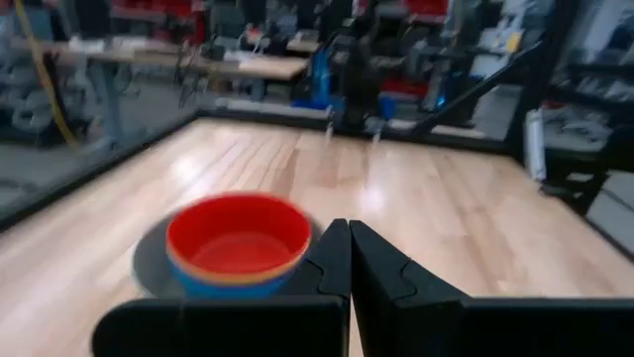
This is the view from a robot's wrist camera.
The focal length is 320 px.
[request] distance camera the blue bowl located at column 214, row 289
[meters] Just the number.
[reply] 0.233
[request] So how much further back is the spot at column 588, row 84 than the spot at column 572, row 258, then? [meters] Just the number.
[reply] 0.271
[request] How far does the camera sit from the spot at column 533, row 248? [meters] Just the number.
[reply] 0.417
